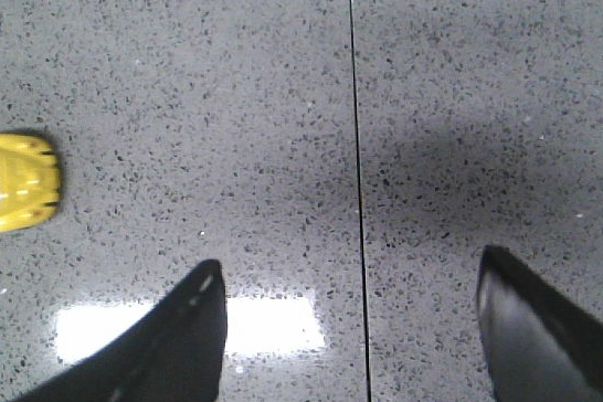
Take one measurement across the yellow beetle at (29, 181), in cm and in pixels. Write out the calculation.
True size ~ 4.3 cm
Edges: (29, 136), (29, 225)
Size in pixels = 225 - 136 = 89 px
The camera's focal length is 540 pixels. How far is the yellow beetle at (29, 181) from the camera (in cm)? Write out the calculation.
Depth = focal length * true size / size in pixels = 540 * 4.3 / 89 = 26.1 cm
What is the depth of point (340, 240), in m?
0.274
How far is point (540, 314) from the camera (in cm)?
8.5
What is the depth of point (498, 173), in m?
0.280
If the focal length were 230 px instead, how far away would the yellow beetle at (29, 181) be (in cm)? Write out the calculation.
Depth = focal length * true size / size in pixels = 230 * 4.3 / 89 = 11.1 cm
